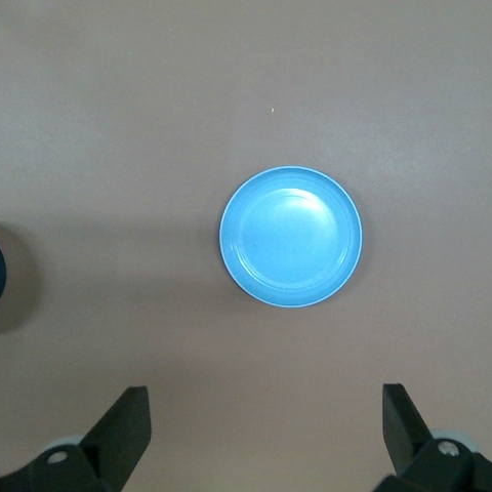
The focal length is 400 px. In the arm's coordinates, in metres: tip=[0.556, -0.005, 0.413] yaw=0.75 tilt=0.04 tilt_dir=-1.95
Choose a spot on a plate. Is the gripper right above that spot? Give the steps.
Plate: at (291, 231)
Spot straight below the gripper: (293, 251)
Error right in the picture ≈ -0.002 m
Error up in the picture ≈ 0.029 m
Picture right, in the arm's axes = (cos(yaw), sin(yaw)) = (cos(0.75), sin(0.75)) = (0.732, 0.682)
Picture up, in the arm's axes = (-sin(yaw), cos(yaw)) = (-0.682, 0.732)
Move = error right · picture right + error up · picture up = -0.002 · (0.732, 0.682) + 0.029 · (-0.682, 0.732) = (-0.021, 0.020) m
New position = tip + move = (0.556, -0.005) + (-0.021, 0.020) = (0.535, 0.015) m
Length of the move = √((-0.021)² + 0.020²) = 0.029 m
Lined up (within 0.02 m)? 0.029 ≥ 0.02, so no
